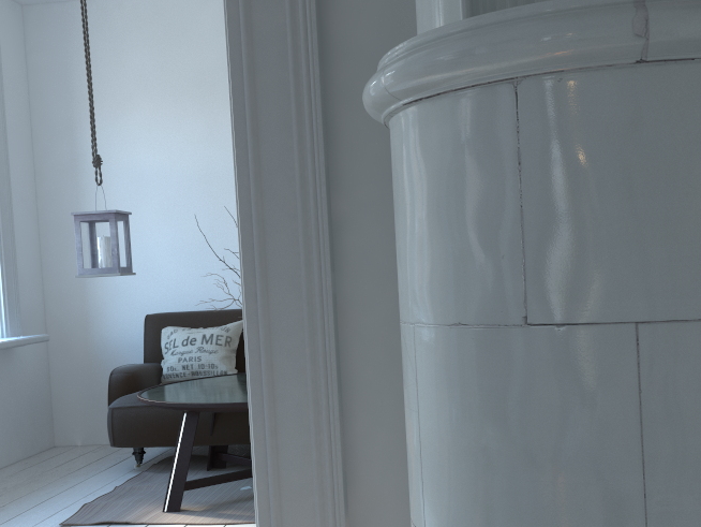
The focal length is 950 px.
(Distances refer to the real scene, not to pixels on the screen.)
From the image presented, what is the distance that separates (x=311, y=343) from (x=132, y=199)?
4.52 metres

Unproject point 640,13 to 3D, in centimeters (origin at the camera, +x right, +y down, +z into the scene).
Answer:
(34, -29, 112)

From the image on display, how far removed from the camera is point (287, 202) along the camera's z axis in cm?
182

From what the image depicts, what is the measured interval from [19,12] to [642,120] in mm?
5755

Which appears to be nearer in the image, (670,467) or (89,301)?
(670,467)

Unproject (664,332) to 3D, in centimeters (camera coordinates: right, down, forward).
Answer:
(38, 8, 115)

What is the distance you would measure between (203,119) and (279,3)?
430cm

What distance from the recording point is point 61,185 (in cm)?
618

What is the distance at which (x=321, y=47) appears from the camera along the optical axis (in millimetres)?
1831

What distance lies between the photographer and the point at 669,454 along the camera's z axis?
1144mm

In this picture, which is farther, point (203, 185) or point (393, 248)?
point (203, 185)

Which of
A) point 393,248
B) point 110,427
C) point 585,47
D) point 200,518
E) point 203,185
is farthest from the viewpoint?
point 203,185

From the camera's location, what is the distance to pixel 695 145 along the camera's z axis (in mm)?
1144

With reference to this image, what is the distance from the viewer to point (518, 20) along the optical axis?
1191mm

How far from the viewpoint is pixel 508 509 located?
4.04 ft

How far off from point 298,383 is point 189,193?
14.4ft

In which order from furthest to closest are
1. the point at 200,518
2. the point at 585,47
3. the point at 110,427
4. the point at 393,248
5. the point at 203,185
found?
1. the point at 203,185
2. the point at 110,427
3. the point at 200,518
4. the point at 393,248
5. the point at 585,47

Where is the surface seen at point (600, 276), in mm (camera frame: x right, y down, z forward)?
(309, 16, 1163)

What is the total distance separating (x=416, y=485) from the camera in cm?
142

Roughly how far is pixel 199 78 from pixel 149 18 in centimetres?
49

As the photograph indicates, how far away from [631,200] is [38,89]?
5.65 metres

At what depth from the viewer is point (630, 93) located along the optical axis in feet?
3.78

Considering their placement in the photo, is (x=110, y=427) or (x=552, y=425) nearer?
(x=552, y=425)
